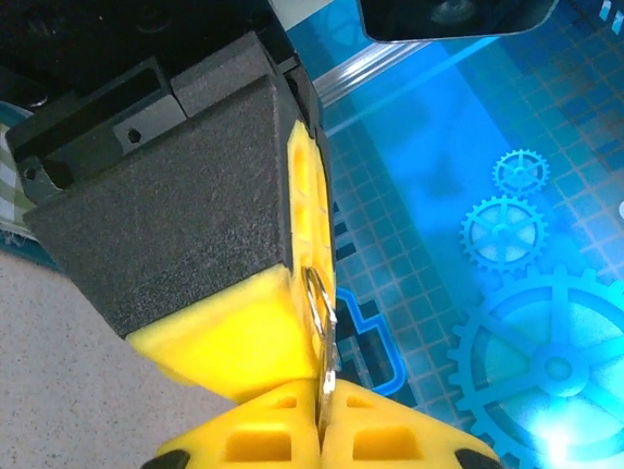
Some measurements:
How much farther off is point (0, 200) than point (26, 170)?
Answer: 39.4 centimetres
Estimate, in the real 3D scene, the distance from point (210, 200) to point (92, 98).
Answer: 3.6 centimetres
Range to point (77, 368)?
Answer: 49.0 centimetres
